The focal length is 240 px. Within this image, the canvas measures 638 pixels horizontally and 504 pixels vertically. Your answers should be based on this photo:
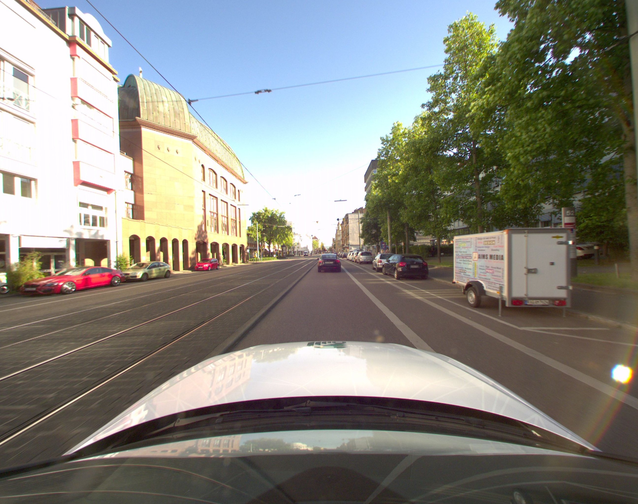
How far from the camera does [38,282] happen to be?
12.1m

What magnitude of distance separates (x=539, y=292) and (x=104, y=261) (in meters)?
30.2

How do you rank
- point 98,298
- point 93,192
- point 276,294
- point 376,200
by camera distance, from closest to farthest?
point 276,294 < point 98,298 < point 93,192 < point 376,200

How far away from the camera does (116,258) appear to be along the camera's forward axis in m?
18.4

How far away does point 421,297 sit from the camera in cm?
830

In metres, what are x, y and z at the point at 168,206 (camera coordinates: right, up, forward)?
(-17.76, 5.04, 27.41)

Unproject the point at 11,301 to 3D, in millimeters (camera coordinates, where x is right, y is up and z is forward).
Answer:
(-14992, -2389, 11467)

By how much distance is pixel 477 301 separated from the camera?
6.42 m

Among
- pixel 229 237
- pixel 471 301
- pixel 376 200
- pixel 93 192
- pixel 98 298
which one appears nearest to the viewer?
pixel 471 301

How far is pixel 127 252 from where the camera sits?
19.6m

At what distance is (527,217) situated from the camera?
58.1 ft

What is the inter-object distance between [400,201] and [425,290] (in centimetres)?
2322

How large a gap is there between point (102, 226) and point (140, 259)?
3.97 meters

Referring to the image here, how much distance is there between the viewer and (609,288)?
7184mm

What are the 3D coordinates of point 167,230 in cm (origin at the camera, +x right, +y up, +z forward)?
(-1609, 209, 2462)

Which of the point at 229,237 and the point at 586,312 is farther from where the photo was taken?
the point at 229,237

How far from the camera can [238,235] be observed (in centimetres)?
4397

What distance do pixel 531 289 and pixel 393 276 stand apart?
997cm

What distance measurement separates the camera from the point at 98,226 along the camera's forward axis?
739 inches

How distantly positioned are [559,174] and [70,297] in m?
23.3

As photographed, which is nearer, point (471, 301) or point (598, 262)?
point (471, 301)

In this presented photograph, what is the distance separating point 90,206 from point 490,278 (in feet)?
86.6
